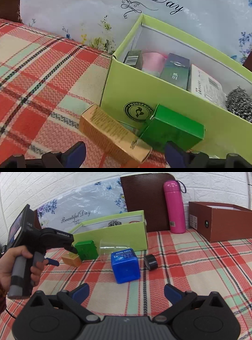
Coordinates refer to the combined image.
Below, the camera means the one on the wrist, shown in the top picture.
Let me know the length of the tan carton at column 110, row 137.
=> close to 80mm
Where along the depth axis is the lime box at column 121, row 86, counting from the camera?
=> Depth: 176mm.
